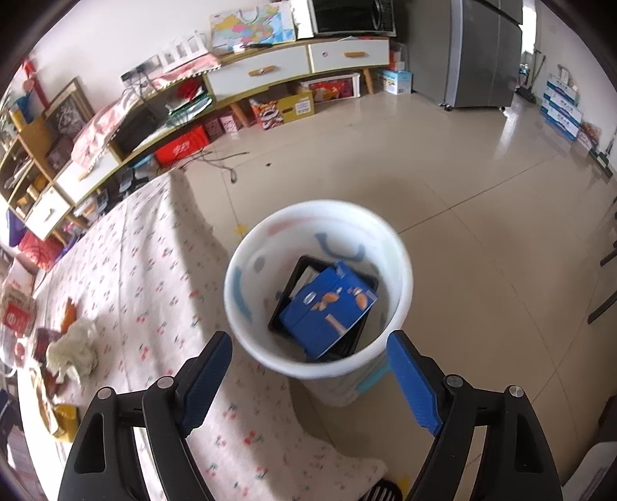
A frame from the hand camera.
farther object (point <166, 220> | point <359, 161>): point <359, 161>
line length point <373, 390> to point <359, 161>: 709 millimeters
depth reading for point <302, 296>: 282 millimeters
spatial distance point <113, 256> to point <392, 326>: 385 millimeters
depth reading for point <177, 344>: 201 millimeters
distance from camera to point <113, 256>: 272 millimeters
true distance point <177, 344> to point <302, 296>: 152 millimeters
